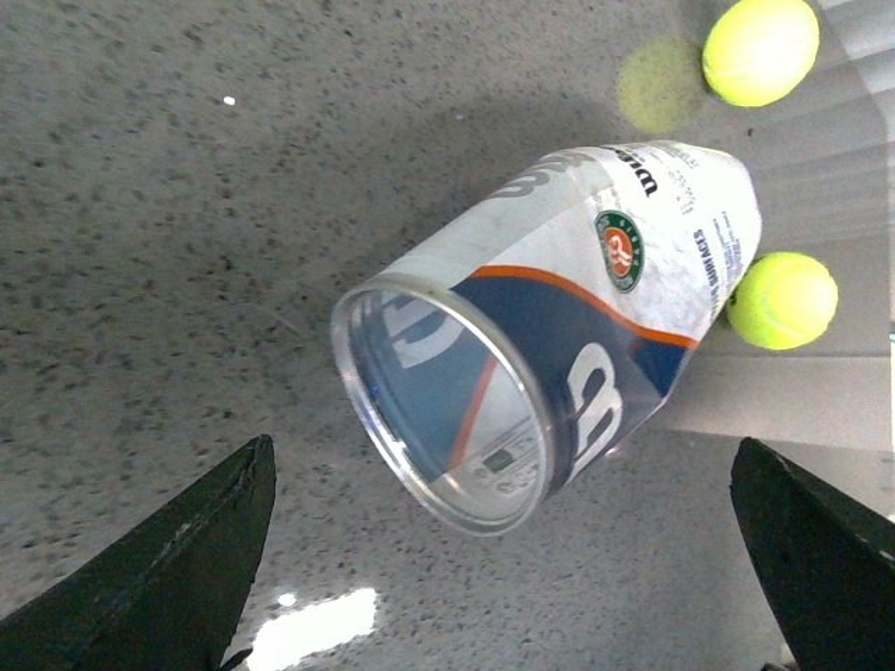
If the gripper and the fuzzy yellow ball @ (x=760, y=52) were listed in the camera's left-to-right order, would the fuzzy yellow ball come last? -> Yes
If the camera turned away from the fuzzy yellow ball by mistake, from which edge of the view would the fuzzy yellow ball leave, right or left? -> Right
